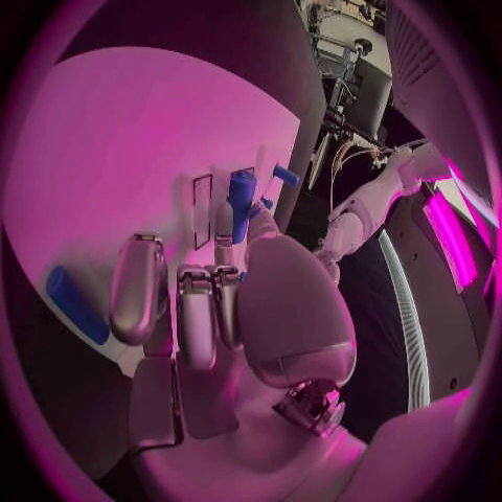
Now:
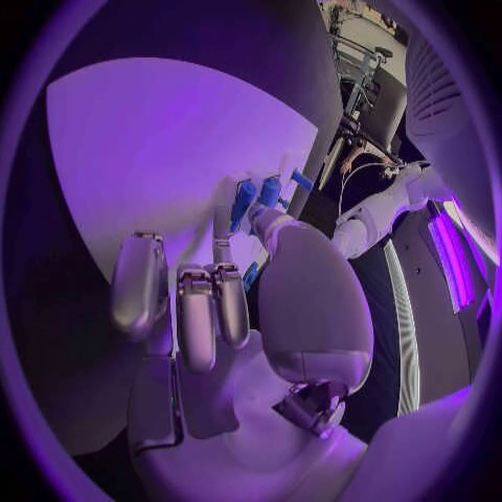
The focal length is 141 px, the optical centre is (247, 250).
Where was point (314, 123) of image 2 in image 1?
[296, 114]
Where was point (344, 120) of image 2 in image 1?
[328, 114]
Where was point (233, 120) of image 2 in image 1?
[182, 105]
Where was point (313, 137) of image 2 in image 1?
[295, 129]
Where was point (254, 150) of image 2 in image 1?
[218, 140]
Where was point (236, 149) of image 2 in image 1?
[192, 139]
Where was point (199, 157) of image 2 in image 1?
[138, 154]
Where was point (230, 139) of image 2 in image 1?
[181, 128]
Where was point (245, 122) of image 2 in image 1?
[200, 106]
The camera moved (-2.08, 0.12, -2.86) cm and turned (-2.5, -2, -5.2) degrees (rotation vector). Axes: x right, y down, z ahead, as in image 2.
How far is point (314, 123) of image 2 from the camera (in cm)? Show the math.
In image 1: (296, 114)
Lens distortion: too large to triangulate
Depth ≈ 22.6 cm
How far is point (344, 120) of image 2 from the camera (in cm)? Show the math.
In image 1: (328, 114)
Lens distortion: too large to triangulate
Depth ≈ 48.1 cm
